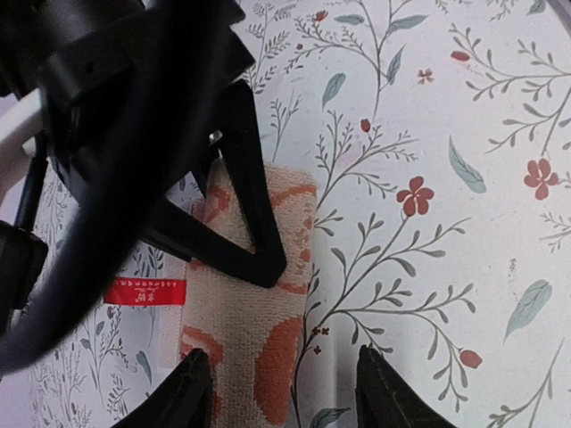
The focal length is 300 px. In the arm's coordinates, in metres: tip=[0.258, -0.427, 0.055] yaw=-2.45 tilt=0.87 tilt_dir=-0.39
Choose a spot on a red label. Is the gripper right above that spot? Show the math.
Red label: pixel (145, 292)
Where the gripper would land: (333, 344)
Error right in the image ≈ -0.092 m
Error up in the image ≈ 0.023 m
Image right, in the arm's axes = (cos(yaw), sin(yaw)) = (cos(-2.45), sin(-2.45)) = (-0.770, -0.638)
Image up, in the arm's axes = (-sin(yaw), cos(yaw)) = (0.638, -0.770)
Move = error right × image right + error up × image up = -0.092 × (-0.770, -0.638) + 0.023 × (0.638, -0.770) = (0.086, 0.041) m
Target = tip + move = (0.258, -0.427) + (0.086, 0.041) = (0.344, -0.386) m
Length of the move = √(0.086² + 0.041²) = 0.095 m
Lined up (within 0.02 m)? 0.095 ≥ 0.02, so no
